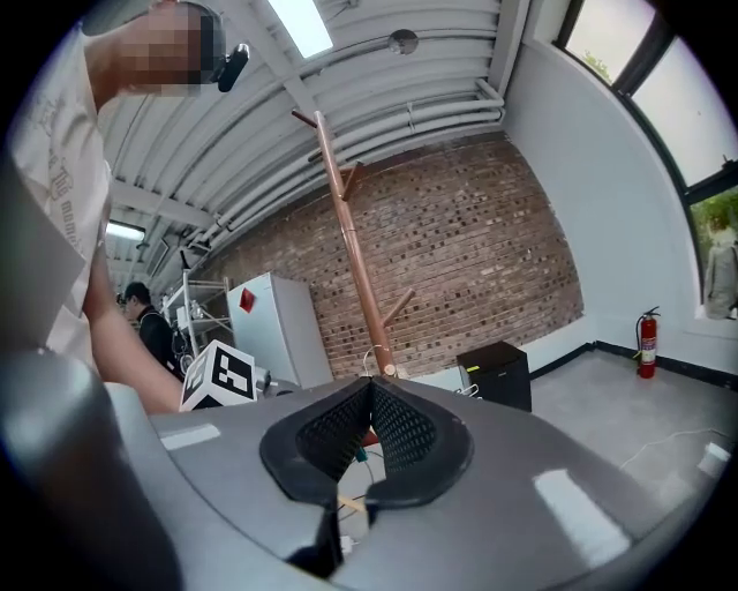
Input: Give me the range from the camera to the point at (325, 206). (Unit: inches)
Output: 65.8 inches
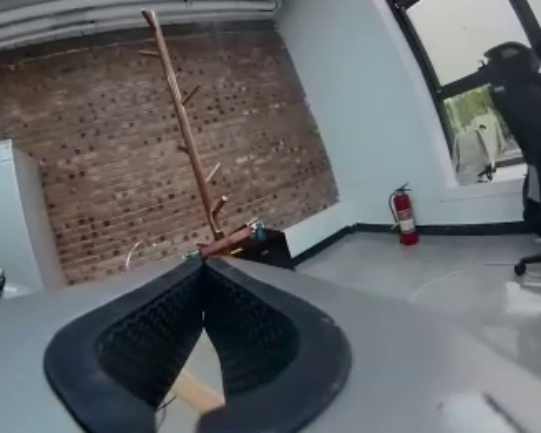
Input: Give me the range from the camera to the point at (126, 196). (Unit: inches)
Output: 64.9 inches
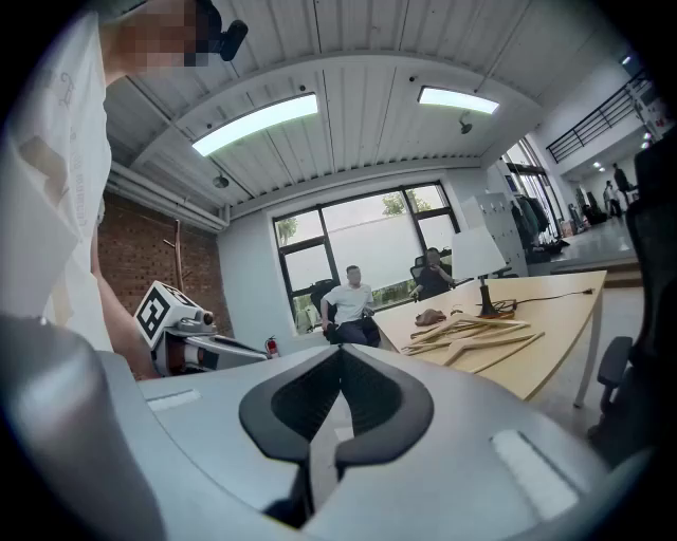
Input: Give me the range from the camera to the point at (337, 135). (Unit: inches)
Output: 69.1 inches
